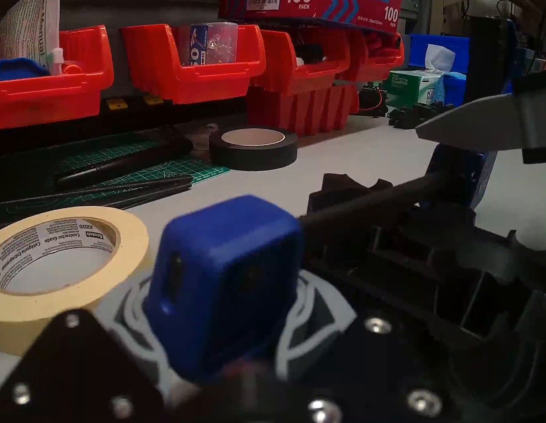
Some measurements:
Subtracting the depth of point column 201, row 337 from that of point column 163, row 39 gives 17.3 centimetres.
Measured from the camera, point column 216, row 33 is 30.3 centimetres away.
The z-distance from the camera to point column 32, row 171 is 32.8 centimetres.
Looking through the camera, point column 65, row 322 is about 7.4 centimetres away.
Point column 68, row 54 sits 25.2 centimetres from the camera.
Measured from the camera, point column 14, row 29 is 22.9 centimetres away.
